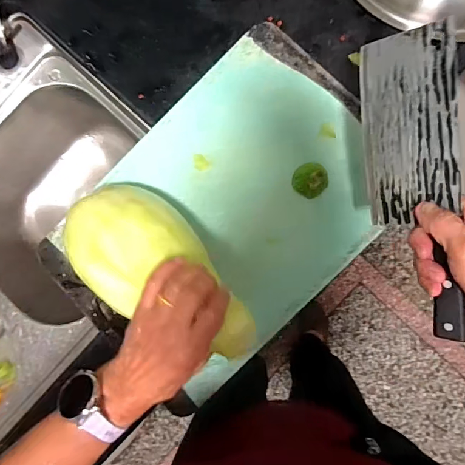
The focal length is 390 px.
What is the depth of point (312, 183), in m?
0.466
